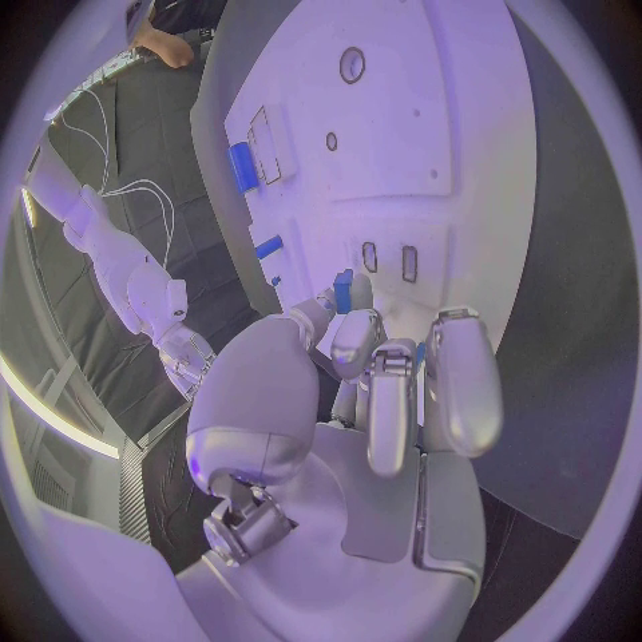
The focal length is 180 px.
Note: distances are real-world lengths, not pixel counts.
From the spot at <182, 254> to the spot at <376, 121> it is 110.4 cm.
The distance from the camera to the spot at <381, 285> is 15.4 cm.
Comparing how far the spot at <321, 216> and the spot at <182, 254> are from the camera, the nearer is the spot at <321, 216>.
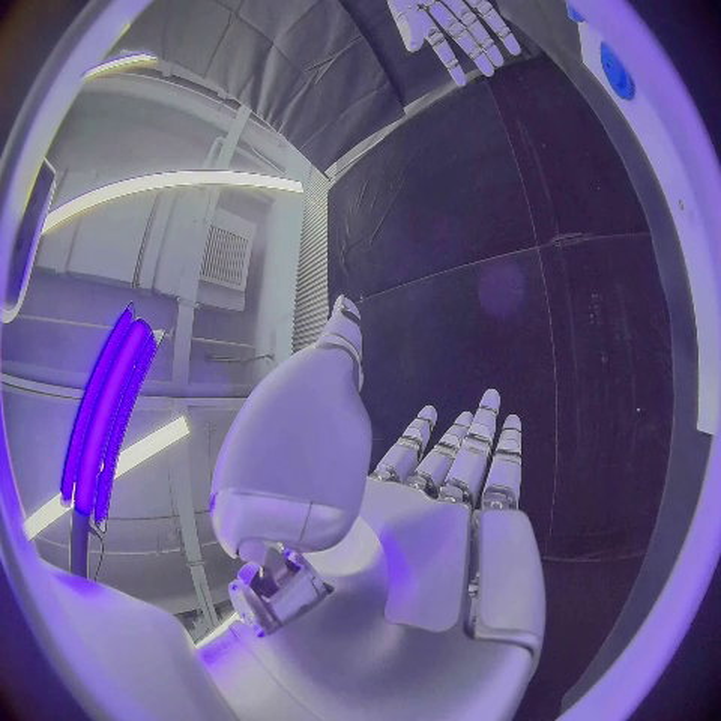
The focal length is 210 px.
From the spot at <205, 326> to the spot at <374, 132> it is 206.0 cm.
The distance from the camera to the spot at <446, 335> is 71.3 cm.
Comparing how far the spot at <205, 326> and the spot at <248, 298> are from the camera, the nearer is the spot at <205, 326>.
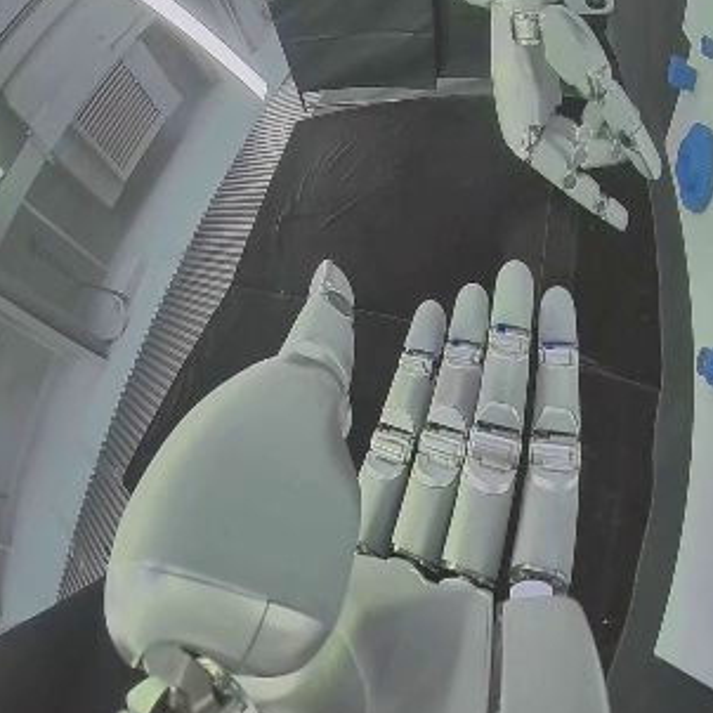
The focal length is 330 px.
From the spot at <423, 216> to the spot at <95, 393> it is 198.5 cm.
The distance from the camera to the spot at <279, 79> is 183.3 cm.
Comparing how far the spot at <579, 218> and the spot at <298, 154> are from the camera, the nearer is the spot at <579, 218>.
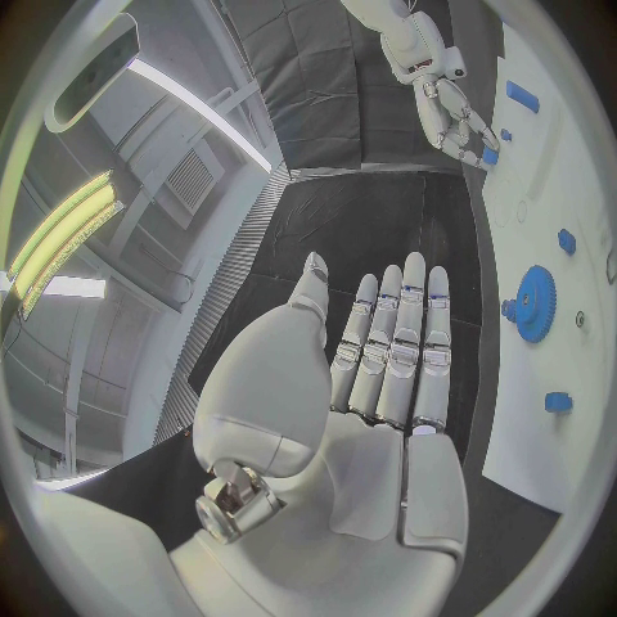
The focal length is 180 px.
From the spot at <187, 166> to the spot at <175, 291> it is 125.6 cm.
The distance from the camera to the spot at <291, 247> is 114.5 cm.
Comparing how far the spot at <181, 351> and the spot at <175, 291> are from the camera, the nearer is the spot at <181, 351>.
